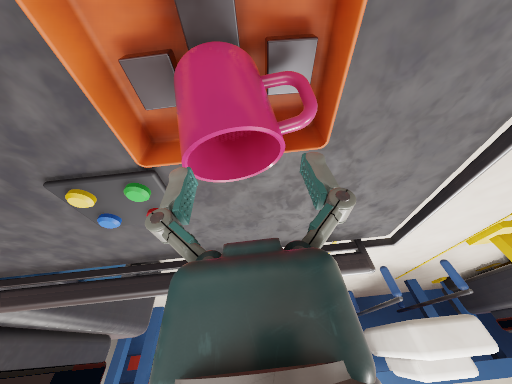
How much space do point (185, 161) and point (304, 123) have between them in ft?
0.319

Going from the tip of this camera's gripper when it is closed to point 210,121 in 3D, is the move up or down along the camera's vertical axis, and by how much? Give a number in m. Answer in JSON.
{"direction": "up", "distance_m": 0.029}

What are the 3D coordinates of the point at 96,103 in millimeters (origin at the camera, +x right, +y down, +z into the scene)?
(-137, -76, 154)

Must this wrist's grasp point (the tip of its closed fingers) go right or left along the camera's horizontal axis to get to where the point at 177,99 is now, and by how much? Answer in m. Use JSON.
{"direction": "left", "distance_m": 0.057}

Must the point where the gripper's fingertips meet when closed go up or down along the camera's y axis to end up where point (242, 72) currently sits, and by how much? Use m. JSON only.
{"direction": "up", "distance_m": 0.073}

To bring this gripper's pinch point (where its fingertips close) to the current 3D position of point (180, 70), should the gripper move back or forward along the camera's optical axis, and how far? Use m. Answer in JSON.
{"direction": "forward", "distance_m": 0.023}

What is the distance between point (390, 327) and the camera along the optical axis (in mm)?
3701

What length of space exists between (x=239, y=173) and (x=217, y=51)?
0.103m

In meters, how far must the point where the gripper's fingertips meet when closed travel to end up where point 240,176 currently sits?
0.072

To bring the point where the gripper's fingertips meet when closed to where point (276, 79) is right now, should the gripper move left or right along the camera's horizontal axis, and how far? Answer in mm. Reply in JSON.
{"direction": "right", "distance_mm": 24}

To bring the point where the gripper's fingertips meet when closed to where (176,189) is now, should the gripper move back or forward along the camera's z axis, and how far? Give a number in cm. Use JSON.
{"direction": "back", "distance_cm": 2.0}

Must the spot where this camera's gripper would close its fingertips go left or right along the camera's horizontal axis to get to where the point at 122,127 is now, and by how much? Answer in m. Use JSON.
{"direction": "left", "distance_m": 0.130}

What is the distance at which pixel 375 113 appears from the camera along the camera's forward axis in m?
0.234

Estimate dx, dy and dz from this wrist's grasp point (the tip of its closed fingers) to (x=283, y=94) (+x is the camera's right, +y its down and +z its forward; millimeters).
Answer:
(37, -95, 86)

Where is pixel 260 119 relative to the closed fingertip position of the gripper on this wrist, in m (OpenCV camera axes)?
(0.009, -0.033, 0.002)

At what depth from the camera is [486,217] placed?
8.249 ft

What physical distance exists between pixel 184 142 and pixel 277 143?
0.251 ft

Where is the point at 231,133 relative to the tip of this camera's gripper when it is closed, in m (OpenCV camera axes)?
(-0.022, -0.051, 0.086)

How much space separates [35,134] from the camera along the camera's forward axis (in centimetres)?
21.9

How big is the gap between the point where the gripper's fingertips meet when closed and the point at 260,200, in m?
0.236
